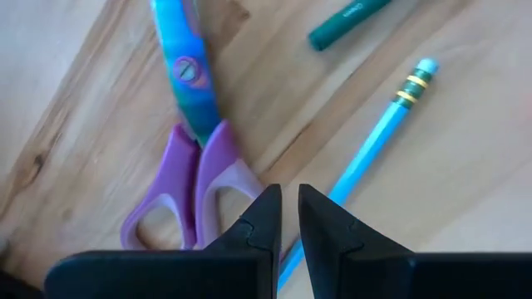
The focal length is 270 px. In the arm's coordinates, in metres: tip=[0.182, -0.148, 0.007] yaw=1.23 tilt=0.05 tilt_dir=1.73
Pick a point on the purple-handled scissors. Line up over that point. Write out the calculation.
Purple-handled scissors: at (198, 169)
Spot straight below the gripper: (285, 173)
Offset right in the image ≈ -0.043 m
Offset up in the image ≈ 0.004 m
Image right, in the arm's axes = (cos(yaw), sin(yaw)) = (cos(1.23), sin(1.23)) = (0.334, 0.942)
Image up, in the arm's axes = (-sin(yaw), cos(yaw)) = (-0.942, 0.334)
Move = offset right × image right + offset up × image up = -0.043 × (0.334, 0.942) + 0.004 × (-0.942, 0.334) = (-0.018, -0.039) m
New position = tip + move = (0.182, -0.148) + (-0.018, -0.039) = (0.164, -0.187) m
Distance to move = √((-0.018)² + (-0.039)²) = 0.043 m
Lined up to begin with (within 0.02 m)? 0.043 ≥ 0.02, so no
